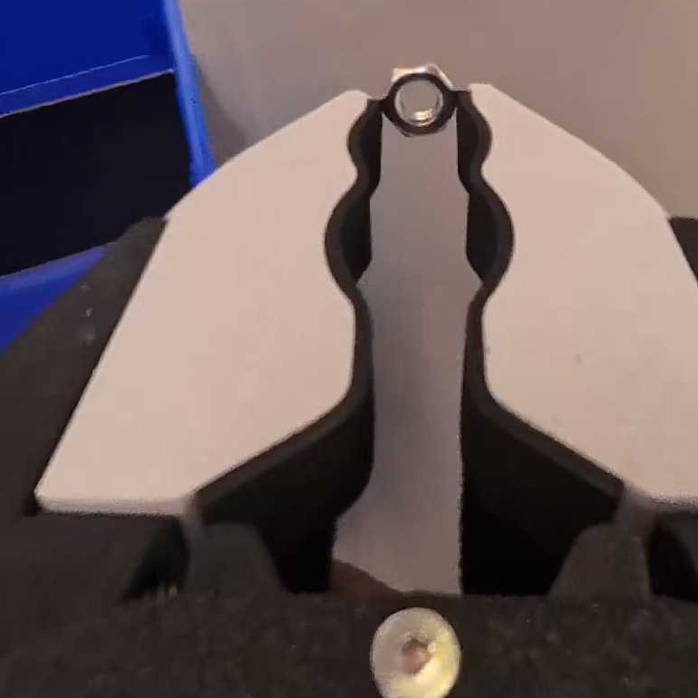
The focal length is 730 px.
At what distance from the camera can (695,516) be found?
6.5cm

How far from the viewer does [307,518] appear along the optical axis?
81mm

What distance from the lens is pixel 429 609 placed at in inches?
2.31

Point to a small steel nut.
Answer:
[416,107]

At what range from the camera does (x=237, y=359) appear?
0.080 m

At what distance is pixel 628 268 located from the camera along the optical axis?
8.4cm

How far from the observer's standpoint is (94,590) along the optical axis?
66 mm

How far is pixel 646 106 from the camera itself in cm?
30.8
